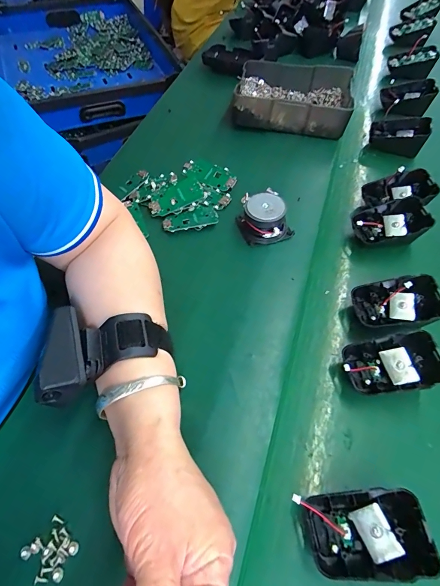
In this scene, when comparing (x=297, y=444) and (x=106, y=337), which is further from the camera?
(x=297, y=444)

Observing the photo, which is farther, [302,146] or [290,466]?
[302,146]

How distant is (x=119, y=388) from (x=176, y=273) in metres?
0.156

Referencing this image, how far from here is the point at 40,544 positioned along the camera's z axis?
23.6 cm

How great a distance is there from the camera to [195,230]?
1.275 ft

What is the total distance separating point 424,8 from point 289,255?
2.161 feet

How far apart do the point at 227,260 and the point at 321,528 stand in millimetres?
234

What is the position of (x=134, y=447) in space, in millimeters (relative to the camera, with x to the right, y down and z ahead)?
(-52, 91, 203)

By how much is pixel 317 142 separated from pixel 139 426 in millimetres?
436

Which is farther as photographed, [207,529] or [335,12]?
[335,12]

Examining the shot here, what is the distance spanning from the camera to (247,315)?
333 millimetres

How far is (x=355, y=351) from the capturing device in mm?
309

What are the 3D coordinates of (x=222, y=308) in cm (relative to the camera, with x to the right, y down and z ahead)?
(0.1, 1.4, 33.7)

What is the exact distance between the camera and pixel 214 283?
1.155 feet

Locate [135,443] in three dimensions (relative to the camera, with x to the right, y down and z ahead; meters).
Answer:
(-0.051, 0.089, 0.204)

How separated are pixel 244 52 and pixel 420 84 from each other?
0.284 m

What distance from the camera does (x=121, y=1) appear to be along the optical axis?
0.982 metres

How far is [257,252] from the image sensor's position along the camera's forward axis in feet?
1.228

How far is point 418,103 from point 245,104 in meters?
0.242

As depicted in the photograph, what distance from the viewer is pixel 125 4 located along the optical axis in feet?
3.217

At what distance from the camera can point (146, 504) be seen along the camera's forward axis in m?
0.182

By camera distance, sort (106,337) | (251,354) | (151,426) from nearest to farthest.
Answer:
(151,426)
(106,337)
(251,354)

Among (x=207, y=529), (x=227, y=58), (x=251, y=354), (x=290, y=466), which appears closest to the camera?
(x=207, y=529)
